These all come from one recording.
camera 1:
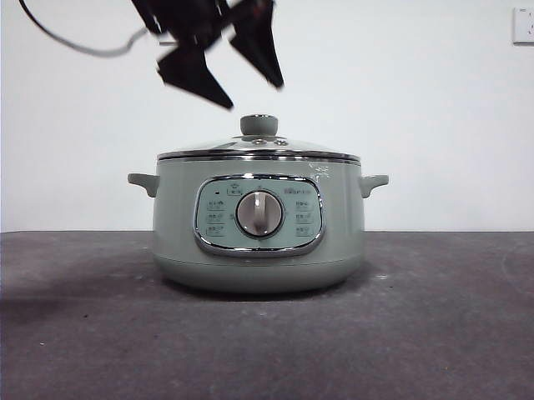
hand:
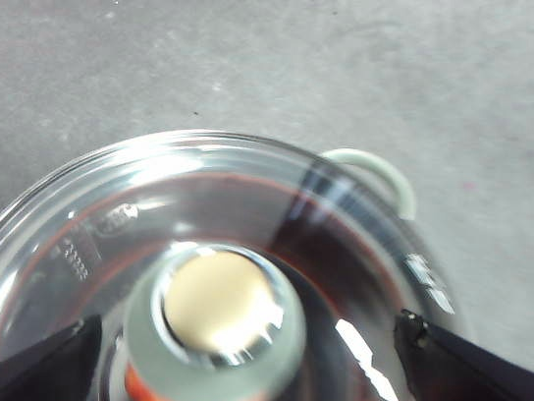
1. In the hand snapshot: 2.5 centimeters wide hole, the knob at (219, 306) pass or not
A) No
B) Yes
A)
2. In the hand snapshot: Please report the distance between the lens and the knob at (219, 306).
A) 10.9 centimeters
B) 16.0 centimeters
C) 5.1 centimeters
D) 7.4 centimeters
B)
